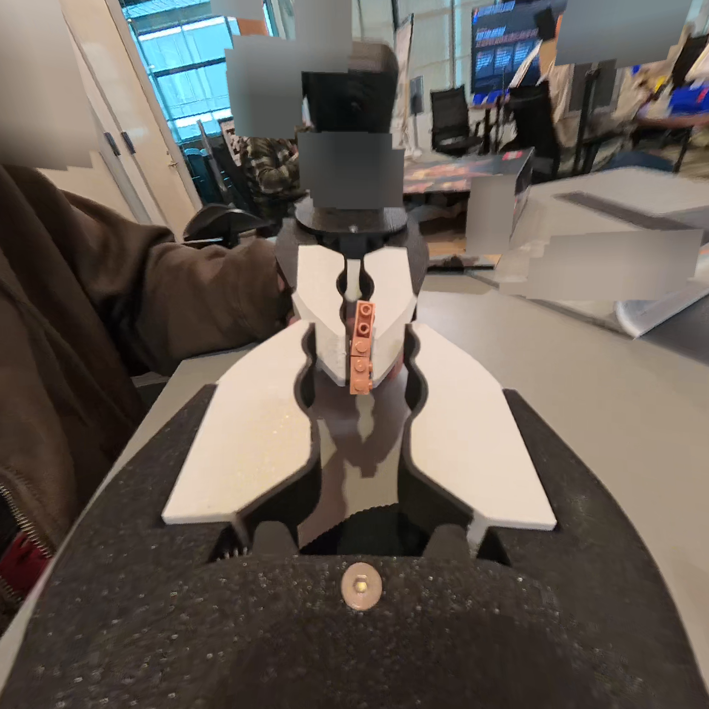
Question: camera distance: the spot at pixel (492, 87) less than the spot at pixel (572, 440)?
Answer: nope

Question: Answer this for the image: the spot at pixel (378, 518) closer to the camera than the spot at pixel (424, 173)?
Answer: yep

Question: Estimate the camera's range to the spot at pixel (37, 592). (Unit: cm)
Answer: around 19.5 centimeters

Question: Depth to the spot at pixel (25, 557), please. (Unit: cm)
Answer: around 21.7 centimeters

Question: Where along the depth axis is the spot at pixel (701, 418), counting from the camera, in cm?
Answer: around 20.3 centimeters

Question: What is the direct line distance between the spot at pixel (572, 440) and the spot at pixel (378, 518), in cm?
Answer: around 12.8 centimeters

Question: What is the distance between the spot at pixel (492, 87) and the spot at pixel (37, 592), measured point to point, in cm?
Answer: around 634.6 centimeters

